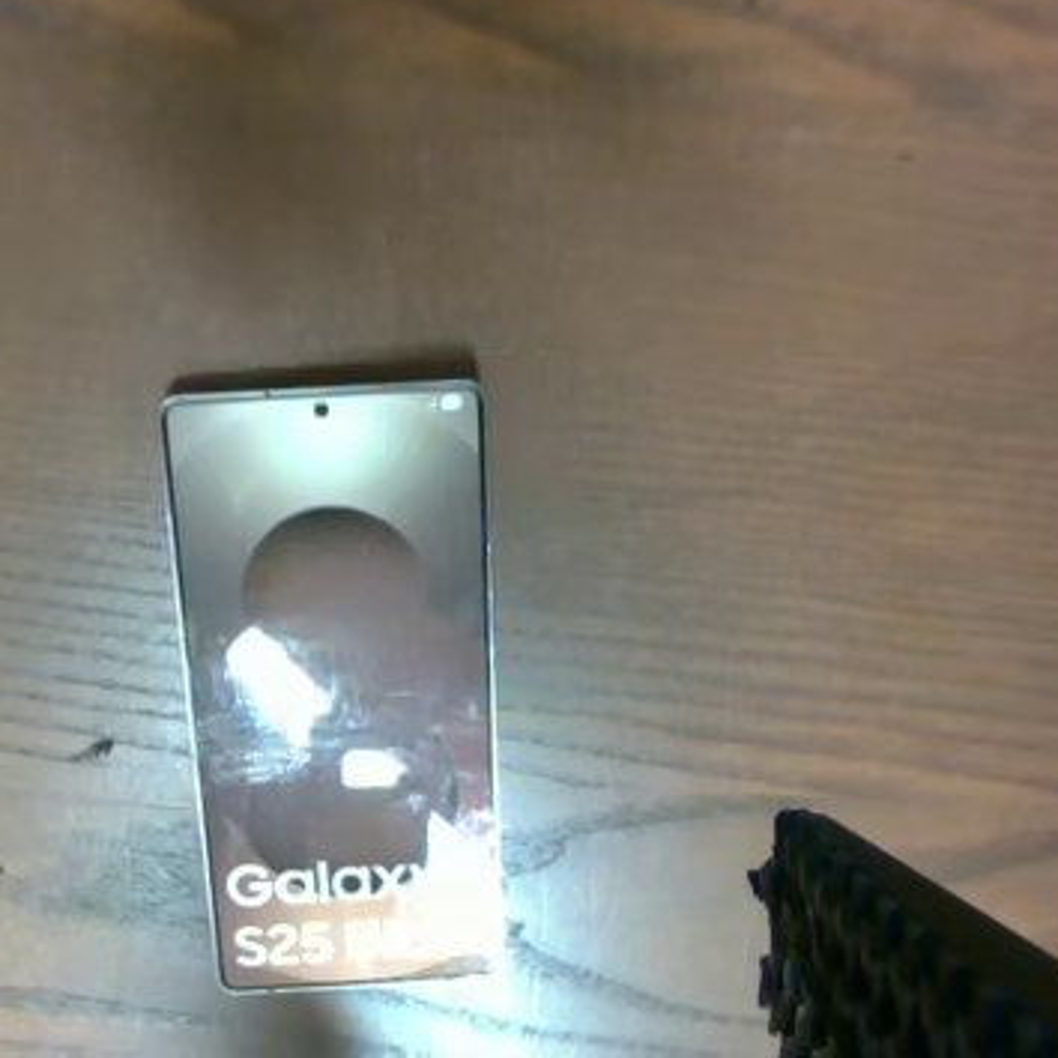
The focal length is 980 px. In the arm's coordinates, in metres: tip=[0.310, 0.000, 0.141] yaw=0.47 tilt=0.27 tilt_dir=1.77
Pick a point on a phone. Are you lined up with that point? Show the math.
Phone: at (327, 476)
Going straight down, the gripper lands at: (342, 543)
Offset right in the picture ≈ -0.003 m
Offset up in the picture ≈ 0.017 m
Picture right, in the arm's axes = (cos(yaw), sin(yaw)) = (cos(0.47), sin(0.47)) = (0.892, 0.453)
Picture up, in the arm's axes = (-sin(yaw), cos(yaw)) = (-0.453, 0.892)
Move = offset right * picture right + offset up * picture up = -0.003 * (0.892, 0.453) + 0.017 * (-0.453, 0.892) = (-0.010, 0.014) m
Goal = tip + move = (0.310, 0.000) + (-0.010, 0.014) = (0.300, 0.014) m
Distance to move = sqrt((-0.010)^2 + 0.014^2) = 0.017 m
Lined up (within 0.02 m)? 0.017 < 0.02, so yes
